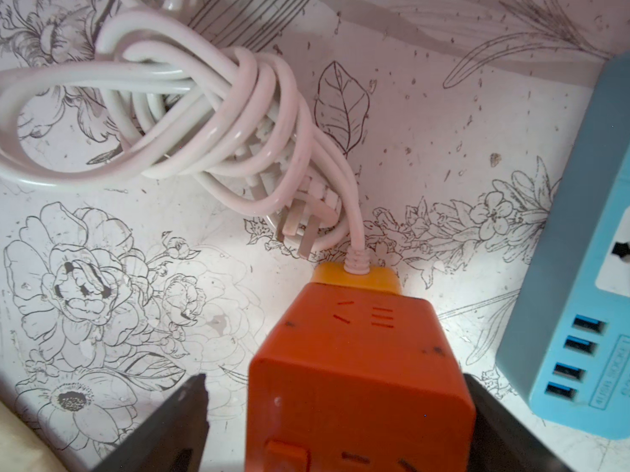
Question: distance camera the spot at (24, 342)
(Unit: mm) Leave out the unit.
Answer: 212

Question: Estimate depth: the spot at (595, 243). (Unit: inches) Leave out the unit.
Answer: 4.4

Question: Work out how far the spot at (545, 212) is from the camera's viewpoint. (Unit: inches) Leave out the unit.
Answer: 5.5

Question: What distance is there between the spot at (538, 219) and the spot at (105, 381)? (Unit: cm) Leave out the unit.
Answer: 28.6

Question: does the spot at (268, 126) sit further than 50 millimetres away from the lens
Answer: yes

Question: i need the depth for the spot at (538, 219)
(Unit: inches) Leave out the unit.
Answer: 5.6

